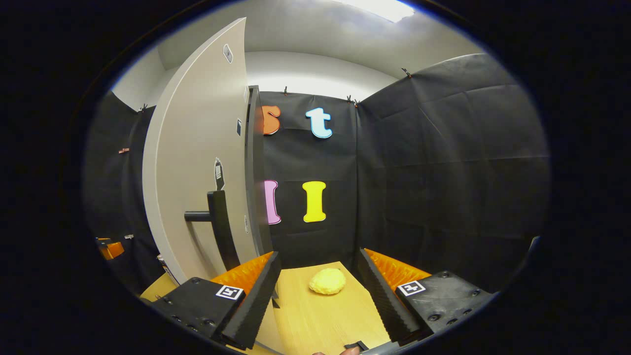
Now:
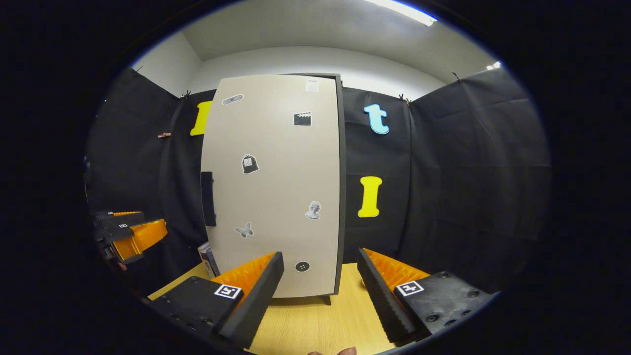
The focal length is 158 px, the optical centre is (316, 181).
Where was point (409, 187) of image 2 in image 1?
[357, 189]
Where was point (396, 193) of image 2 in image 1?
[343, 196]
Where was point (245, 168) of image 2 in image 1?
moved
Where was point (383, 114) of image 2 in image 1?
[327, 118]
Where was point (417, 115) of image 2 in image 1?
[364, 115]
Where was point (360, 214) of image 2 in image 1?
[305, 219]
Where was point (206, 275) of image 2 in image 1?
[172, 285]
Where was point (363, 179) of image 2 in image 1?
[305, 185]
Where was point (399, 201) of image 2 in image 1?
[347, 204]
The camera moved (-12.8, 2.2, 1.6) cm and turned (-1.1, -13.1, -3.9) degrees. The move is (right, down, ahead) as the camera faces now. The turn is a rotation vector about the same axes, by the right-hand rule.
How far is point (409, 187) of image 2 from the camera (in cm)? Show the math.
Match in image 1: (357, 189)
Lens distortion: too large to triangulate
Depth ≈ 91.7 cm
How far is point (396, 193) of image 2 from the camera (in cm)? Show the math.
Match in image 1: (343, 196)
Lens distortion: too large to triangulate
Depth ≈ 91.2 cm
